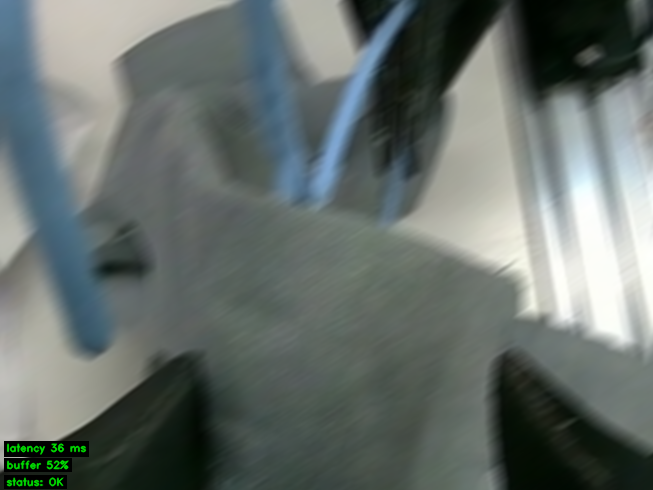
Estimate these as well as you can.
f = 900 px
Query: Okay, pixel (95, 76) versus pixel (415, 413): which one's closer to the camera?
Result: That's pixel (415, 413).
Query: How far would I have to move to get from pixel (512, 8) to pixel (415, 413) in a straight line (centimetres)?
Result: roughly 46.4 cm
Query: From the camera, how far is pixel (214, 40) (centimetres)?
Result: The camera is 55.6 cm from pixel (214, 40).
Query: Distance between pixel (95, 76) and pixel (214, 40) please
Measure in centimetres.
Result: I'd say 8.4 cm.
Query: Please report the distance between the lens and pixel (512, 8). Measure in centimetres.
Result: About 56.4 cm.
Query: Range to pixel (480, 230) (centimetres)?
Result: About 51.3 cm from the camera.
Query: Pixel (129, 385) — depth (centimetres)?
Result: Estimated at 50.3 cm.
